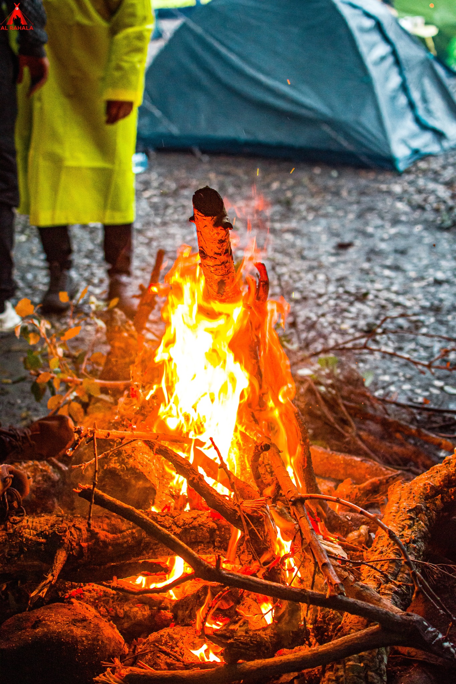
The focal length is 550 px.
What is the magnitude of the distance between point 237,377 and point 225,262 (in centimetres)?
49

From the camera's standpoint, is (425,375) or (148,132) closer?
(425,375)

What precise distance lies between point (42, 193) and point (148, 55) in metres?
7.79

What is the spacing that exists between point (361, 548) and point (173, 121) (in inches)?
287

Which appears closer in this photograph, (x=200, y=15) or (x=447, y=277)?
(x=447, y=277)

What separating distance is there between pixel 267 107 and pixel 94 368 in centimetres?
574

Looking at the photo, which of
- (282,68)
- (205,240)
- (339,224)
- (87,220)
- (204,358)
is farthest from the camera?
(282,68)

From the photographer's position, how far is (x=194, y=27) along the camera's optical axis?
7.90 metres

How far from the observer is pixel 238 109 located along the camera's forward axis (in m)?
7.77

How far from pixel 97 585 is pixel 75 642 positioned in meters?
0.25

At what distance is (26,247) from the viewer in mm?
5812

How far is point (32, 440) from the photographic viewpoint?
7.61 feet

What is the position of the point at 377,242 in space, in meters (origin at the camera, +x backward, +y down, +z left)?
(-5.94, -1.06, -1.60)

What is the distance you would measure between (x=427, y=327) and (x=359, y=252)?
161cm

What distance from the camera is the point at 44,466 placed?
235 cm

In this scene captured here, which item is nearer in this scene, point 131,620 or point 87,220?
point 131,620

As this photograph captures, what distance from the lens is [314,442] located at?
9.61 feet

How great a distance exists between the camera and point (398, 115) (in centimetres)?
738

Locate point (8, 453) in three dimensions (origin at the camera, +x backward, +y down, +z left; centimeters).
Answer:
(-229, 46, 91)

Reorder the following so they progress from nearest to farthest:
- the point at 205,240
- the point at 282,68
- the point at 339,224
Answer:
the point at 205,240 < the point at 339,224 < the point at 282,68

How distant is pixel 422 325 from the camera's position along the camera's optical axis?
445 cm

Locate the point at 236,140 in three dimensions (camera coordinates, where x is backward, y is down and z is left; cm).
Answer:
(-791, -288, -12)

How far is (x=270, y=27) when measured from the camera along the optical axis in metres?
7.70
